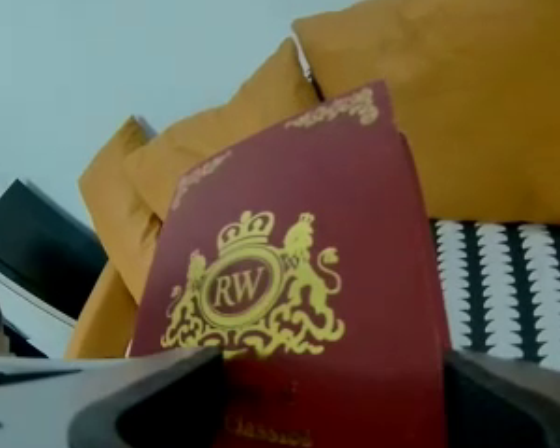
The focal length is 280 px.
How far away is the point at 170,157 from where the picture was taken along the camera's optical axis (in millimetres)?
556

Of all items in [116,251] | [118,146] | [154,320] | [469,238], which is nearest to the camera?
[154,320]

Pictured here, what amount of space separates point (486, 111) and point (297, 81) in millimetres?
260

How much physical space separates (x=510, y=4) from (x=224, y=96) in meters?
0.58

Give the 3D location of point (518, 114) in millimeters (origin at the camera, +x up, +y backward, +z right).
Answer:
(119, -227, 254)

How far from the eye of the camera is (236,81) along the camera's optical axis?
1.926 feet

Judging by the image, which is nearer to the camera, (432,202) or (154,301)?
(154,301)

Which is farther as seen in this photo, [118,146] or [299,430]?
[118,146]

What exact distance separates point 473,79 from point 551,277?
0.28m

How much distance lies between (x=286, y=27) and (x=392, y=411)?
1.932ft

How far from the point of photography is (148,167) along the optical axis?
0.60m

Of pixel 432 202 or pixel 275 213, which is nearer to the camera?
pixel 275 213

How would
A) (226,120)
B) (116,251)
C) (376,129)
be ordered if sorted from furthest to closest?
(116,251)
(226,120)
(376,129)

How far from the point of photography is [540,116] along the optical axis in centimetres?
21.1

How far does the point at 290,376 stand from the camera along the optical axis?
0.09m

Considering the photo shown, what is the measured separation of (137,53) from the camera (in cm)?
57.8

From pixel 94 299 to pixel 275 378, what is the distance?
3.287 feet

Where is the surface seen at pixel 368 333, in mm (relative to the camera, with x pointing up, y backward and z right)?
(-33, -78, 26)

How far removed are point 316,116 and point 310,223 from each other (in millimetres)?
51

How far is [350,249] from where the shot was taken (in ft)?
0.31

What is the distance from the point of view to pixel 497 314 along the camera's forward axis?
0.29 metres

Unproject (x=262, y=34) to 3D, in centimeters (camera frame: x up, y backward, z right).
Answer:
(37.0, -49.3, -4.5)

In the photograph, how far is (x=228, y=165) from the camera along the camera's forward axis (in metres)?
0.14
